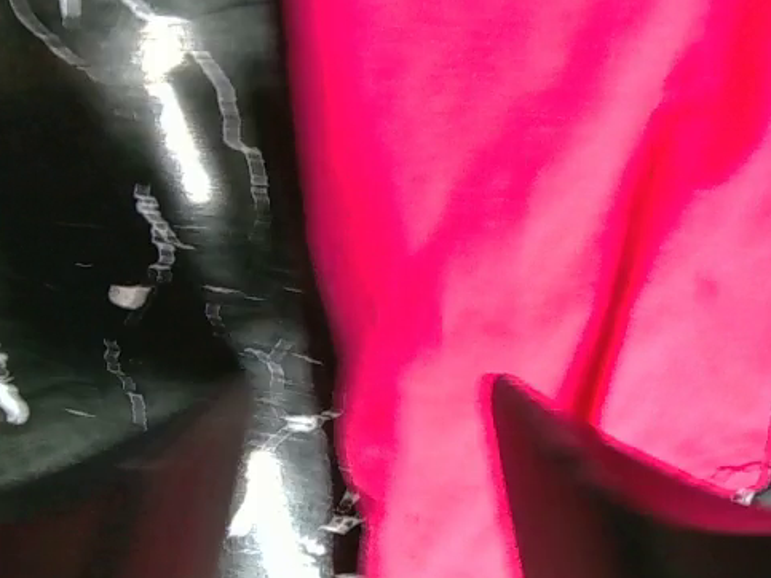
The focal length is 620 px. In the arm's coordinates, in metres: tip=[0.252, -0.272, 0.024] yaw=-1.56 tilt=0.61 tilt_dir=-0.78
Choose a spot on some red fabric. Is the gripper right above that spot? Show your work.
Red fabric: at (589, 139)
Spot straight below the gripper: (342, 365)
Error right in the image ≈ 0.068 m
Error up in the image ≈ 0.053 m
Image right, in the arm's axes = (cos(yaw), sin(yaw)) = (cos(-1.56), sin(-1.56)) = (0.011, -1.000)
Image up, in the arm's axes = (-sin(yaw), cos(yaw)) = (1.000, 0.011)
Move = error right · image right + error up · image up = 0.068 · (0.011, -1.000) + 0.053 · (1.000, 0.011) = (0.054, -0.067) m
Goal = tip + move = (0.252, -0.272) + (0.054, -0.067) = (0.306, -0.339) m
Length of the move = √(0.054² + (-0.067)²) = 0.086 m
Lined up (within 0.02 m)? 0.086 ≥ 0.02, so no
